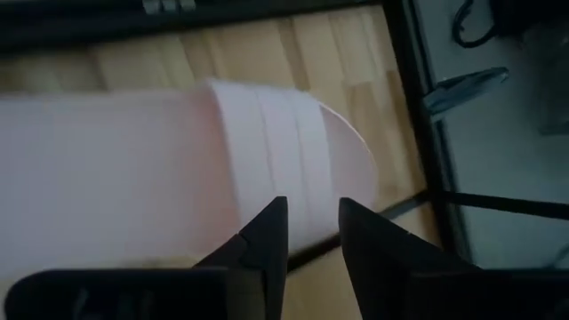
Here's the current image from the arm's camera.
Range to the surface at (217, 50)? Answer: 188 millimeters
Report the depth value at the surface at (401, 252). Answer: 65 millimeters
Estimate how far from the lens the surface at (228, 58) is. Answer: 191 millimeters
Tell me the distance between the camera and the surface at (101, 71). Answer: 159 millimeters
